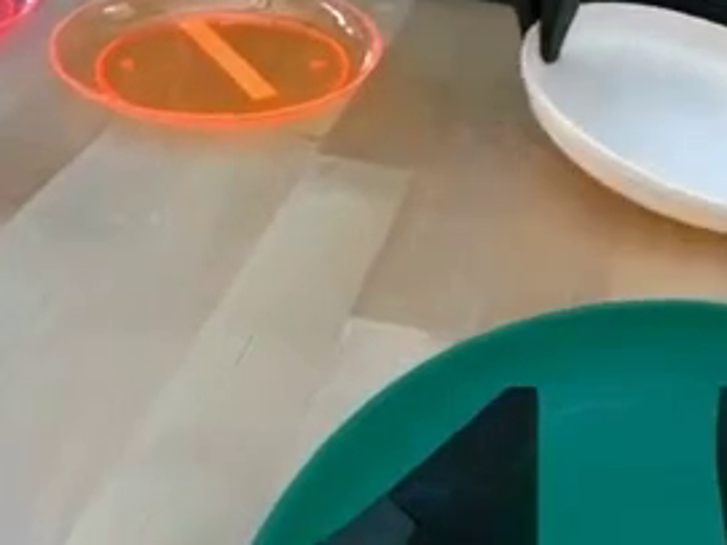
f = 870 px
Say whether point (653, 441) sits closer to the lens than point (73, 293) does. yes
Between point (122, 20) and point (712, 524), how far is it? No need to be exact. 41 cm
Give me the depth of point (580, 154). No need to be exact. 37 cm
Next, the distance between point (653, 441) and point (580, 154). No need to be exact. 15 cm
